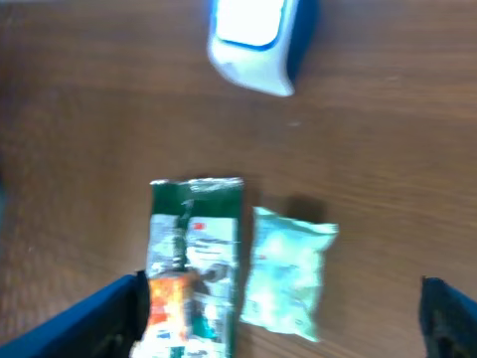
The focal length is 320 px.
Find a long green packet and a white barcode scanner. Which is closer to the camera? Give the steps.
Long green packet: pixel (196, 212), depth ≈ 38.1 cm
White barcode scanner: pixel (262, 29), depth ≈ 30.8 cm
Comparison: 30.8 < 38.1
Answer: white barcode scanner
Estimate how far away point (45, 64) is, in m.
0.56
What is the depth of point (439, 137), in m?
0.30
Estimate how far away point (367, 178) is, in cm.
32.4
